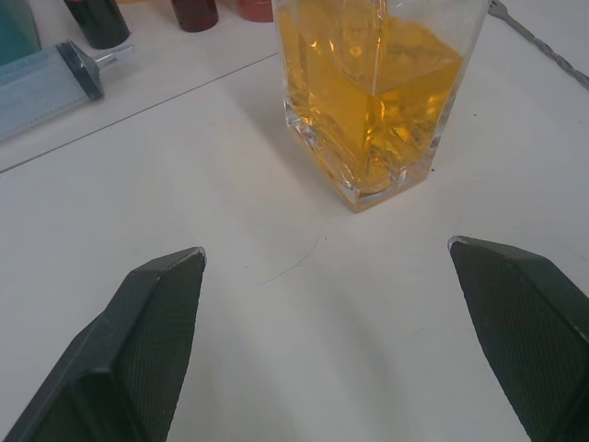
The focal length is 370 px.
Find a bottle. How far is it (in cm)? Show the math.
Position in the image: (197, 16)
Opposite edges: (176, 16), (217, 16)
Size in the image = 217 − 176 = 41 px
True size ≈ 3.5 cm
Depth = focal length × true size / size in the image = 370 × 3.5 / 41 = 31.6 cm
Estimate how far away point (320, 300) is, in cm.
17.4
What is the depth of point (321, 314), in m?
0.170
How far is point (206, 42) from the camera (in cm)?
31.4
